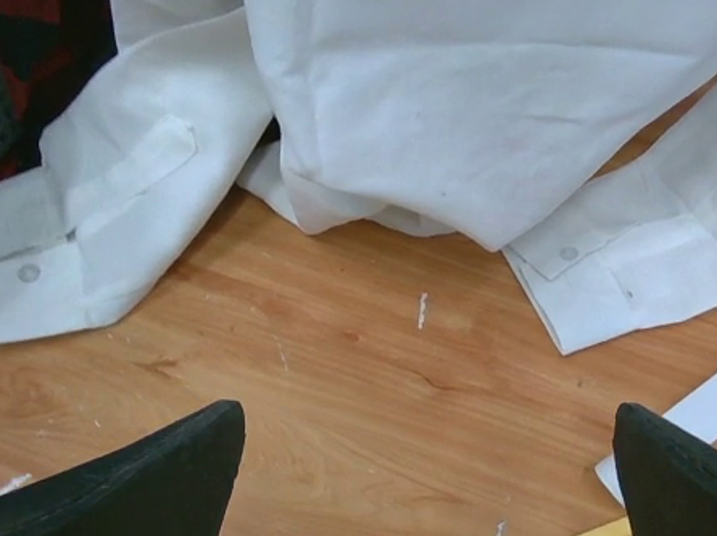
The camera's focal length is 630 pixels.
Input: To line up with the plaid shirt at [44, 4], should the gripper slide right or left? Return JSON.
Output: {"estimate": "left"}
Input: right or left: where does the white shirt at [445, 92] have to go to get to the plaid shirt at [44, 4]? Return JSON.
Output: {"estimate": "left"}
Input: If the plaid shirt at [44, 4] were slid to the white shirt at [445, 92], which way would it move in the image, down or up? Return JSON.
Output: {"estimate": "down"}
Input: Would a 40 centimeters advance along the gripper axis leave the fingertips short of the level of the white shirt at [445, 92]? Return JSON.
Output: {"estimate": false}
